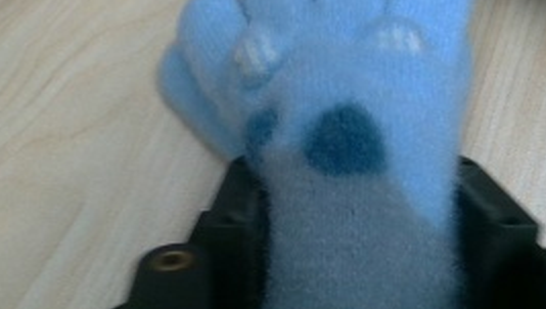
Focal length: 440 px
(1) From where this photo was taken, how far away is point x=11, y=224?
Solution: Approximately 0.116 m.
(2) How far away from the viewer does point x=324, y=11 sit?
Solution: I'd estimate 0.093 m.
(3) Estimate depth: point x=230, y=189.
Solution: Close to 0.084 m.
(4) Which object, point x=334, y=93 or point x=495, y=131, has more distance to the camera?
Solution: Farther: point x=495, y=131
(5) Straight-line distance, point x=354, y=113 to point x=324, y=11?
Solution: Looks like 0.026 m.
(6) What's the range from the camera to point x=354, y=113?
Solution: 0.082 m or so.
